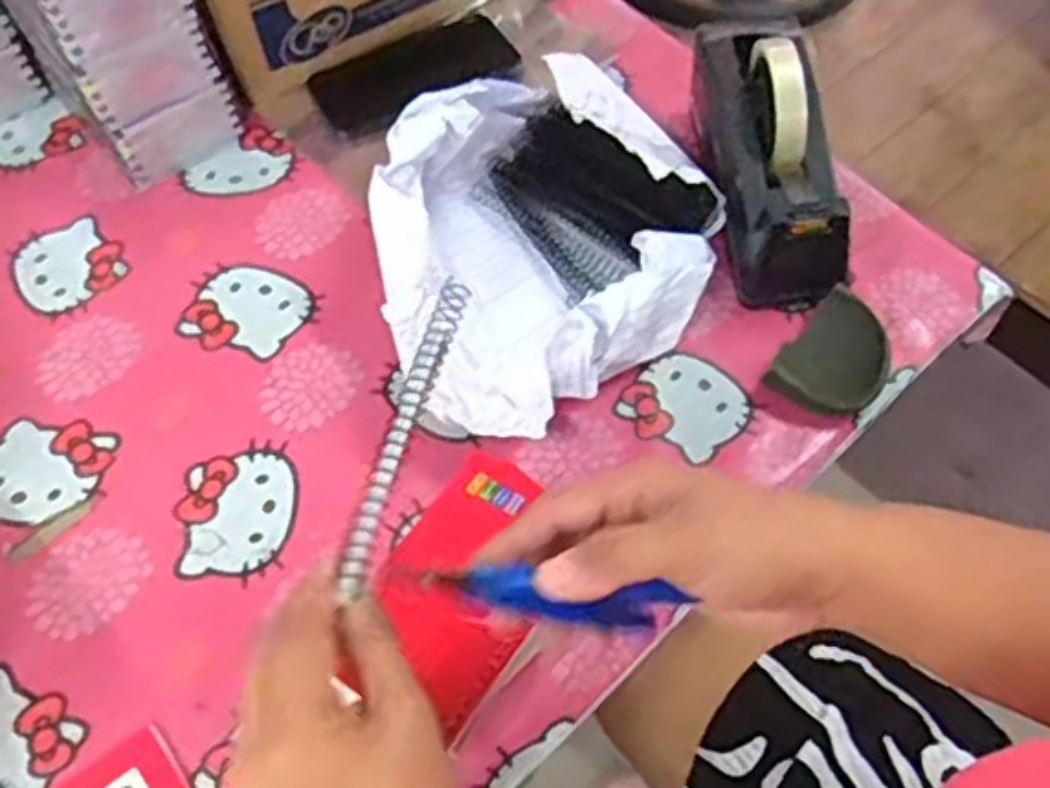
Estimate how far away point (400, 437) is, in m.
0.43
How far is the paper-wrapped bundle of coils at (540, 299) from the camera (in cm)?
70.8
